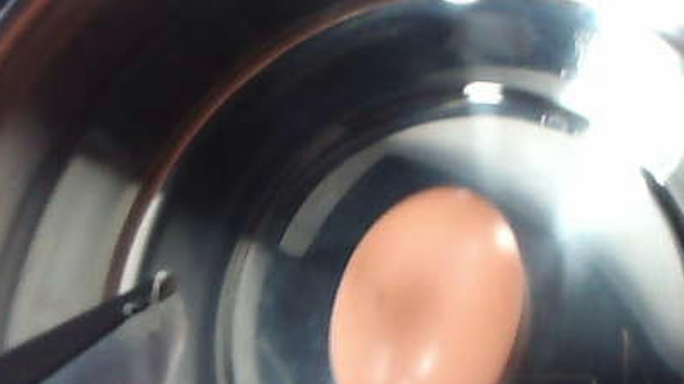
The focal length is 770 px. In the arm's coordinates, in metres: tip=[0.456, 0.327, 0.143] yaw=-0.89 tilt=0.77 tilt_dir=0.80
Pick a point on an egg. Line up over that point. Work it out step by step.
Egg: at (426, 315)
Spot straight below the gripper: (470, 330)
Gap right in the picture ≈ -0.010 m
Gap up in the picture ≈ 0.003 m
Picture right, in the arm's axes = (cos(yaw), sin(yaw)) = (cos(-0.89), sin(-0.89)) = (0.629, -0.777)
Picture up, in the arm's axes = (-sin(yaw), cos(yaw)) = (0.777, 0.629)
Move = gap right · picture right + gap up · picture up = -0.010 · (0.629, -0.777) + 0.003 · (0.777, 0.629) = (-0.004, 0.010) m
Goal = tip + move = (0.456, 0.327) + (-0.004, 0.010) = (0.452, 0.337) m
Distance to move = √((-0.004)² + 0.010²) = 0.011 m
Already lined up (within 0.02 m)? 0.011 < 0.02, so yes
